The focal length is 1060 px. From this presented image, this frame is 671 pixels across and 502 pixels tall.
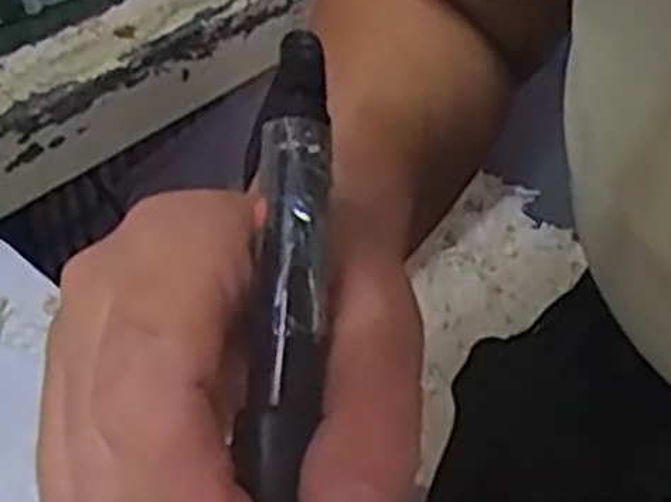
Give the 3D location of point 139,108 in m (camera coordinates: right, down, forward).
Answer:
(-0.092, -0.067, 0.495)

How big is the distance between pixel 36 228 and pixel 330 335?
300 mm

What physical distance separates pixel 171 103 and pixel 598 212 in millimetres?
268

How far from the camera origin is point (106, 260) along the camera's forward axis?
8.77 inches

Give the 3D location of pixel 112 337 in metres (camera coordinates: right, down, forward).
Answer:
(-0.040, 0.016, 0.192)

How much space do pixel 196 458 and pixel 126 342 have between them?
2.4cm

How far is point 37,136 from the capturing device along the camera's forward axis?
45.7cm

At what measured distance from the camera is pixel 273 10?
53.5cm

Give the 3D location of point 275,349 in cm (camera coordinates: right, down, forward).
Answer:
(-1.2, 2.0, 21.0)

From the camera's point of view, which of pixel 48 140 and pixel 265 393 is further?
pixel 48 140

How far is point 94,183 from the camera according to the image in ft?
1.623

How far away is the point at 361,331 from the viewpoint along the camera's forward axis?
21.8cm

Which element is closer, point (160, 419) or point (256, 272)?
point (160, 419)

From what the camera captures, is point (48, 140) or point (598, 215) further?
point (48, 140)

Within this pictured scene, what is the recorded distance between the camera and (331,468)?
7.58 inches

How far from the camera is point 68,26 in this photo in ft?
1.632

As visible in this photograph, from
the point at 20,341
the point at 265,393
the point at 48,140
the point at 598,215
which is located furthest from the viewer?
the point at 48,140

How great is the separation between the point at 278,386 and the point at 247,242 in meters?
0.030

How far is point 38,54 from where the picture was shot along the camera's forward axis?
48.0 centimetres

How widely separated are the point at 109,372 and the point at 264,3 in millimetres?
370

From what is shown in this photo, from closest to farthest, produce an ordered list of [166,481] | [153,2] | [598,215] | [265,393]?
1. [166,481]
2. [265,393]
3. [598,215]
4. [153,2]

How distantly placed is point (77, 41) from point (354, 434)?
33.8cm

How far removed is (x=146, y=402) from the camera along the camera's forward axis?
182mm
